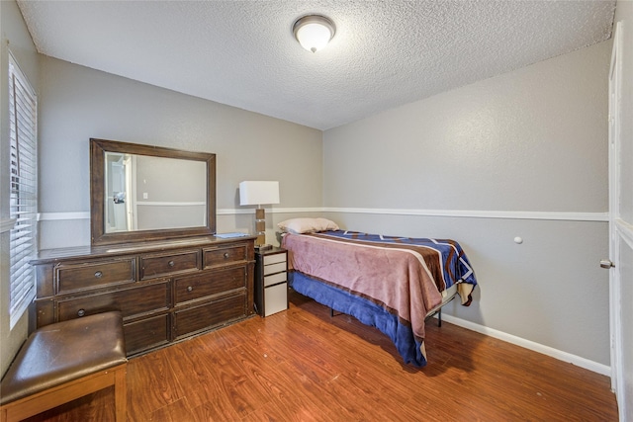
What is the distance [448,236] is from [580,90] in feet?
4.83

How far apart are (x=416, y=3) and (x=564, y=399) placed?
2513 millimetres

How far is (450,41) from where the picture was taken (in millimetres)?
1766

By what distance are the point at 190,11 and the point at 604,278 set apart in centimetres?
325

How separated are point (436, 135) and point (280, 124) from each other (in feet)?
6.41

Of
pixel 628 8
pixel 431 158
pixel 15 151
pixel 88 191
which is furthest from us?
pixel 431 158

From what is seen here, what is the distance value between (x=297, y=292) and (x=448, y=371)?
1747mm

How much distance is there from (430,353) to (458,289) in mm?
646

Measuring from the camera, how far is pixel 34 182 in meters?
1.81

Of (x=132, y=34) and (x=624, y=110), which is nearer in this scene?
(x=624, y=110)

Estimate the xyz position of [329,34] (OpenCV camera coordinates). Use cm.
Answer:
(9, -115, 164)

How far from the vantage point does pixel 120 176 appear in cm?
222

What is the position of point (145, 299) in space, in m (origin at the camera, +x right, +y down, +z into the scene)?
(-1.35, 0.70, 1.99)

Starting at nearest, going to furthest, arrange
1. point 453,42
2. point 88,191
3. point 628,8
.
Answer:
point 628,8, point 453,42, point 88,191

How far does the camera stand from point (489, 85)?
7.43 feet

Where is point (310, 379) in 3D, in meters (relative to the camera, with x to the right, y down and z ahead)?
(-0.04, 1.14, 1.72)

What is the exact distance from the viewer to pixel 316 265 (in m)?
2.59

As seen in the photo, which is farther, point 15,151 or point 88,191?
point 88,191

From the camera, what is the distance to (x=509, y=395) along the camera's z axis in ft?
5.14

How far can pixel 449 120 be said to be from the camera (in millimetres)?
2523

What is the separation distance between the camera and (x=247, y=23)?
159 cm

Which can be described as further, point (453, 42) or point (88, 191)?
point (88, 191)

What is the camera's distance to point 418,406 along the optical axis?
148cm
